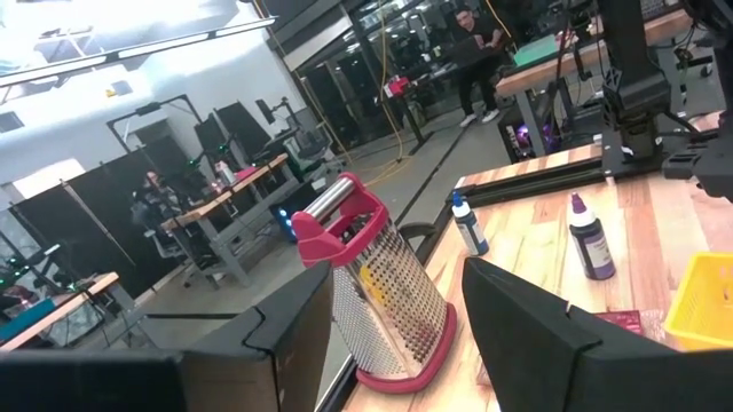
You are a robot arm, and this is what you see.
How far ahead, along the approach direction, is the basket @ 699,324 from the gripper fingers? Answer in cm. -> Roughly 18.7 centimeters
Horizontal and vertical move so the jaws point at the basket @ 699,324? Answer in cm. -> 29.4 centimeters to the right and 16.0 centimeters down
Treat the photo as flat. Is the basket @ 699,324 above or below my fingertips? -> Below
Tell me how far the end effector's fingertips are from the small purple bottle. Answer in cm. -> Roughly 42.2 centimeters
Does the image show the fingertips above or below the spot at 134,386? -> Above
